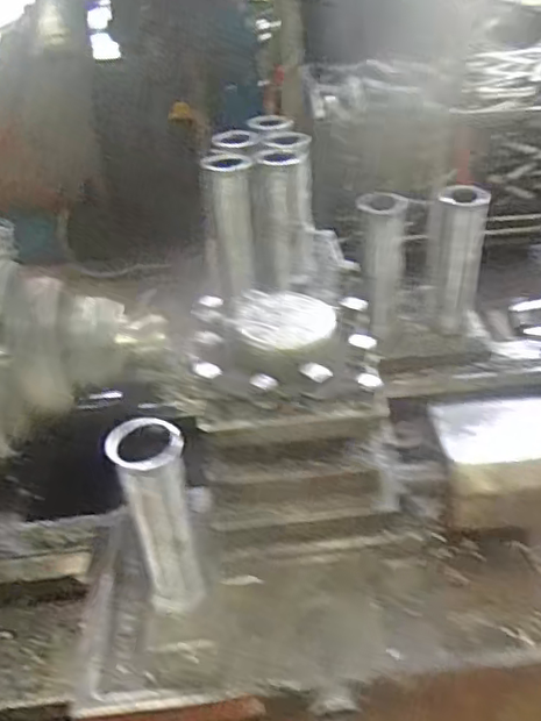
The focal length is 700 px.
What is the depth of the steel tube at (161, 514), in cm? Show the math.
Opposite edges: (135, 417), (194, 608)
True size ~ 16.8 cm
Size in pixels = sqrt((194 - 135)**2 + (608 - 417)**2) = 200 px
Distance from the camera = focal length * true size / size in pixels = 700 * 16.8 / 200 = 58.8 cm
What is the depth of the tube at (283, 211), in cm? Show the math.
Opposite edges: (278, 149), (283, 290)
True size ~ 17.2 cm
Size in pixels = sqrt((283 - 278)**2 + (290 - 149)**2) = 141 px
Distance from the camera = focal length * true size / size in pixels = 700 * 17.2 / 141 = 85.4 cm
